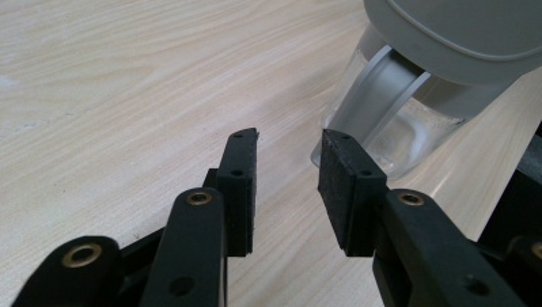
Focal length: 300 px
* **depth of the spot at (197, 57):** 232 millimetres.
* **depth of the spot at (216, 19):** 267 millimetres.
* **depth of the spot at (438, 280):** 51 millimetres.
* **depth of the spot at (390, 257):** 75 millimetres.
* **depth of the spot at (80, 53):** 209 millimetres.
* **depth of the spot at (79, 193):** 153 millimetres.
